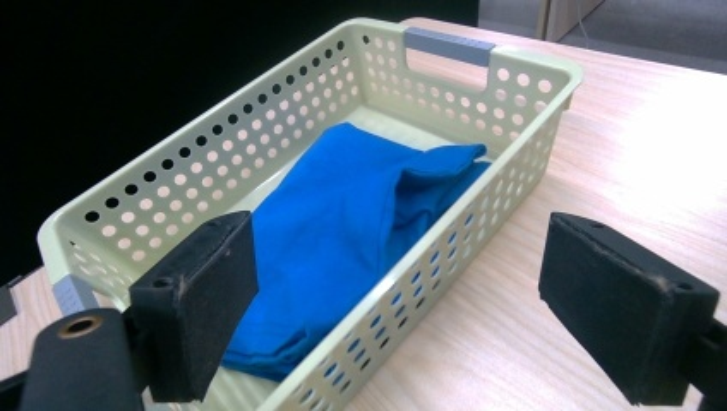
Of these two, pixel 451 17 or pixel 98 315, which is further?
pixel 451 17

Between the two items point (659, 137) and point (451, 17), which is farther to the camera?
point (451, 17)

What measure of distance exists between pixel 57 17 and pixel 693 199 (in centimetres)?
118.0

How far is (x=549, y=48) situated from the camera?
386 millimetres

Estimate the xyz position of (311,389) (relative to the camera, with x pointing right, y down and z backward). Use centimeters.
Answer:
(-2.3, 8.1, -16.4)

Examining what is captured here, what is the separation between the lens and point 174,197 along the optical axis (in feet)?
0.941

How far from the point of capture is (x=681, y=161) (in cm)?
26.2

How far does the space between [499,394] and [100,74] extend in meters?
1.161

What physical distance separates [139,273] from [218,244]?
0.259m

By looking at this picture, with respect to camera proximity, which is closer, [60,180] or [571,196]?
[571,196]

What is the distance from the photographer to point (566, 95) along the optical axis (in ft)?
0.686

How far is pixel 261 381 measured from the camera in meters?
0.227

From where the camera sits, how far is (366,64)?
349mm

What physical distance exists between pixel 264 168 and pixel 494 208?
0.200m

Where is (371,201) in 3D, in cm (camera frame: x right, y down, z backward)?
(0.5, -0.2, -21.9)

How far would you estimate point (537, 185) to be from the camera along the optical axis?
27.6cm

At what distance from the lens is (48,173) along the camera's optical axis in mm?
1002
